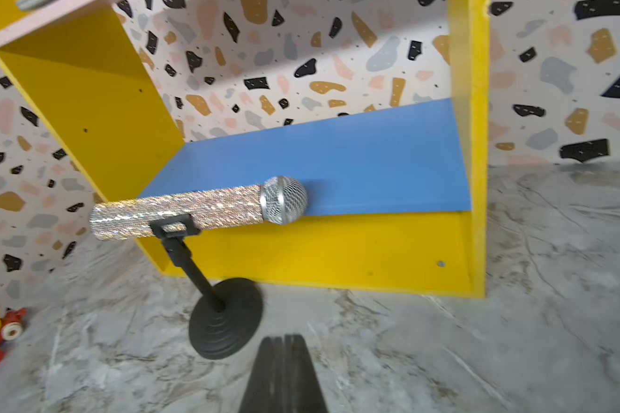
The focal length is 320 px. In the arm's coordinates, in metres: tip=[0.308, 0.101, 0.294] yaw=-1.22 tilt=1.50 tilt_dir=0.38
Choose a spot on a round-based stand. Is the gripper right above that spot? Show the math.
Round-based stand: at (220, 331)
Spot straight below the gripper: below the image
Error right in the image: about -0.180 m
Error up in the image: about 0.206 m
Image right, in the arm's axes = (cos(yaw), sin(yaw)) = (cos(-1.22), sin(-1.22)) = (0.344, -0.939)
Image up, in the arm's axes = (-sin(yaw), cos(yaw)) = (0.939, 0.344)
Move = error right * image right + error up * image up = -0.180 * (0.344, -0.939) + 0.206 * (0.939, 0.344) = (0.132, 0.240) m
Target = tip + move = (0.308, 0.101) + (0.132, 0.240) = (0.440, 0.341) m
Length of the move = sqrt(0.132^2 + 0.240^2) = 0.274 m
Lined up (within 0.02 m)? 0.274 >= 0.02, so no
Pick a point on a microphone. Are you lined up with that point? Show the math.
Microphone: at (273, 202)
Spot straight below the gripper: below the image
Error right in the image: about -0.045 m
Error up in the image: about 0.208 m
Image right, in the arm's axes = (cos(yaw), sin(yaw)) = (cos(-1.22), sin(-1.22)) = (0.344, -0.939)
Image up, in the arm's axes = (-sin(yaw), cos(yaw)) = (0.939, 0.344)
Move = error right * image right + error up * image up = -0.045 * (0.344, -0.939) + 0.208 * (0.939, 0.344) = (0.180, 0.114) m
Target = tip + move = (0.308, 0.101) + (0.180, 0.114) = (0.488, 0.215) m
Length of the move = sqrt(0.180^2 + 0.114^2) = 0.213 m
Lined up (within 0.02 m)? 0.213 >= 0.02, so no
